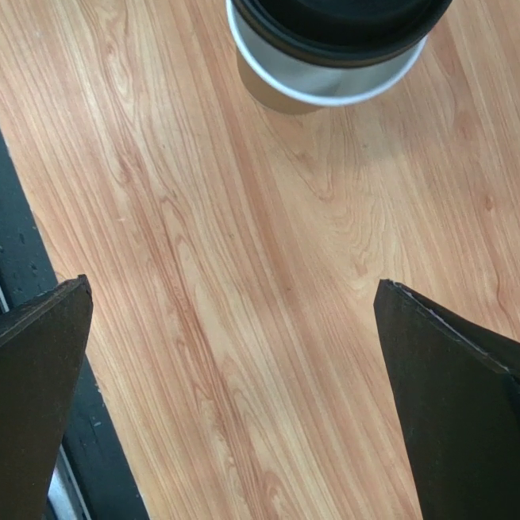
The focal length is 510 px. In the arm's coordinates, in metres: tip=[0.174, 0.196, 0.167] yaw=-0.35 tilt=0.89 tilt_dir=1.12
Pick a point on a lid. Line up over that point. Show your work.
Lid: at (340, 5)
Where the gripper would land: (203, 263)
Gap right in the picture ≈ 0.038 m
Gap up in the picture ≈ 0.092 m
Picture right, in the arm's axes = (cos(yaw), sin(yaw)) = (cos(-0.35), sin(-0.35)) = (0.939, -0.343)
Picture up, in the arm's axes = (-sin(yaw), cos(yaw)) = (0.343, 0.939)
Move = gap right × picture right + gap up × picture up = 0.038 × (0.939, -0.343) + 0.092 × (0.343, 0.939) = (0.067, 0.073) m
Goal = tip + move = (0.174, 0.196) + (0.067, 0.073) = (0.241, 0.269) m
Distance to move = √(0.067² + 0.073²) = 0.099 m
Lined up before the move (within 0.02 m)? 0.099 ≥ 0.02, so no
